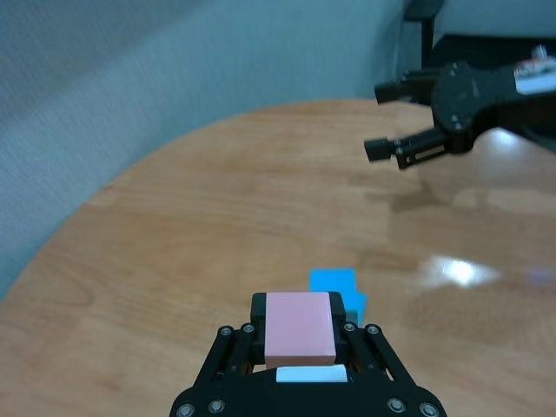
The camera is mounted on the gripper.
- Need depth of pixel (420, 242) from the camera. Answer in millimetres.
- 298 millimeters
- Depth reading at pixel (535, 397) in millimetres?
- 212 millimeters
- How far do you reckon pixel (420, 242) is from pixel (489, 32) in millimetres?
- 1123 millimeters
